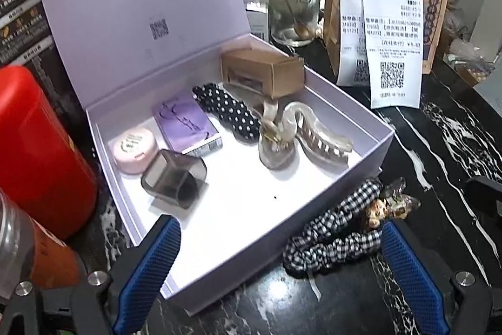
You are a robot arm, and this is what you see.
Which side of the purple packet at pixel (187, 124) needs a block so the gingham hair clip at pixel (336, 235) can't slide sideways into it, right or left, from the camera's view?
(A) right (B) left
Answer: A
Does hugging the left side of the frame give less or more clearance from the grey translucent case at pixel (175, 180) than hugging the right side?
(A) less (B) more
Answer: A
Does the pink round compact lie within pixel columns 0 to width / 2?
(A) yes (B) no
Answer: A
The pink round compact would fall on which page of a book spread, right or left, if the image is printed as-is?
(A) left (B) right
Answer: A
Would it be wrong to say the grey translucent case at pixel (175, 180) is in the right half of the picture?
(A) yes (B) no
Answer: A
